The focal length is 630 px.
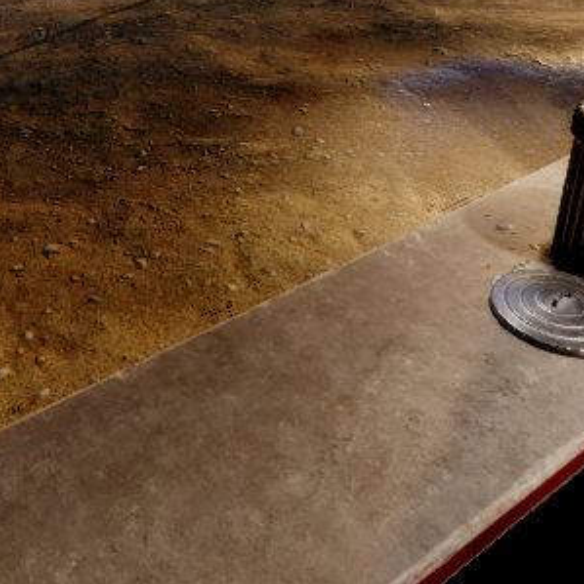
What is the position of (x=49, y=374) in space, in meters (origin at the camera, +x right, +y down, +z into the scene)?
(-1.33, 0.45, 3.36)

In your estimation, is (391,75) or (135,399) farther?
(391,75)

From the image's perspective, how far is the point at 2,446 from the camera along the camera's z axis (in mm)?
2781

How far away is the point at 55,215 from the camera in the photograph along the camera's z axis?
14.8ft

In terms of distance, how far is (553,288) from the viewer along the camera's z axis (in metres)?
3.68

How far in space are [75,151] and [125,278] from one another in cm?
196

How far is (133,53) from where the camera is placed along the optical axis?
7002 mm

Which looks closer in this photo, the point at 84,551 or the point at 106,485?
the point at 84,551

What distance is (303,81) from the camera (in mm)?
6453

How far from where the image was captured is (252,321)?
3.49 meters

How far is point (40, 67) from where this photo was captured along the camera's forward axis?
669cm

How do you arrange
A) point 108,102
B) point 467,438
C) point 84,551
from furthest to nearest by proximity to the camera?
point 108,102
point 467,438
point 84,551

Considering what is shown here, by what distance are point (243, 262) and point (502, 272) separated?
153 centimetres

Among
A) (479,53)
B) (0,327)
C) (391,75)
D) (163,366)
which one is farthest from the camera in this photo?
(479,53)

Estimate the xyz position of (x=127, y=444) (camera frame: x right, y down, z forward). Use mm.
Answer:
(-739, 662, 2838)

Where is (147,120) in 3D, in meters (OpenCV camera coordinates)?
(-1.40, -1.67, 5.78)

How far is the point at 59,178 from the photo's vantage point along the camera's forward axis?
4.94m

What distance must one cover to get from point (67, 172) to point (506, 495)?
3908mm

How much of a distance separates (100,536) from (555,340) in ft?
7.49

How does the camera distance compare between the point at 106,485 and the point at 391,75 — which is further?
the point at 391,75

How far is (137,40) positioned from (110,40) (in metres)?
0.39

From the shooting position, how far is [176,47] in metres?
7.17

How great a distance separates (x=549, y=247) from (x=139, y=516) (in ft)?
9.34
